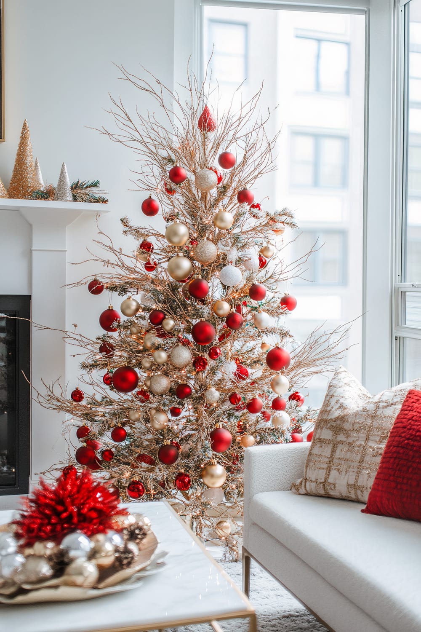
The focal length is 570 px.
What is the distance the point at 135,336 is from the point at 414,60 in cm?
217

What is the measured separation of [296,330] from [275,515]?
5.15ft

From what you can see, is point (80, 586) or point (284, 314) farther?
point (284, 314)

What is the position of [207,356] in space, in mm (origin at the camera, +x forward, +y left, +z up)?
(2297, 11, -163)

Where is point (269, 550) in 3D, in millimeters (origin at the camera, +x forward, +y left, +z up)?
(1854, -190, -756)

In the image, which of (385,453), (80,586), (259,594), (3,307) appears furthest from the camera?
(3,307)

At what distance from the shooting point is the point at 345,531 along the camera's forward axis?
5.22 feet

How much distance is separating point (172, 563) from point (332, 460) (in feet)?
2.49

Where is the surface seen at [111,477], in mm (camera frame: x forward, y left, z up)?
(2328, 401, -656)

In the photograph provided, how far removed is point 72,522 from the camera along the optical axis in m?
1.31

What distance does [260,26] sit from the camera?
3.18 meters

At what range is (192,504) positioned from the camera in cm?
236

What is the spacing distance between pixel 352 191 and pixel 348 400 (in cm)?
166

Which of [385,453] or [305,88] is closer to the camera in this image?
[385,453]

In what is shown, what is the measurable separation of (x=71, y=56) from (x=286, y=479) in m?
2.29

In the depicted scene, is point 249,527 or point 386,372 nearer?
point 249,527

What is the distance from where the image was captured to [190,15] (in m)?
3.08

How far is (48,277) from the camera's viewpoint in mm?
2861

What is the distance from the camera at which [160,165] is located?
7.76 feet

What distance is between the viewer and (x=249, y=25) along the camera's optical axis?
317 centimetres

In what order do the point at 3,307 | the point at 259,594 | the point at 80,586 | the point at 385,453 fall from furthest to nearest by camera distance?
the point at 3,307, the point at 259,594, the point at 385,453, the point at 80,586

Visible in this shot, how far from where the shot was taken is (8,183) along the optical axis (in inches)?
110

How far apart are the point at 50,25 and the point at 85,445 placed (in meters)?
2.07
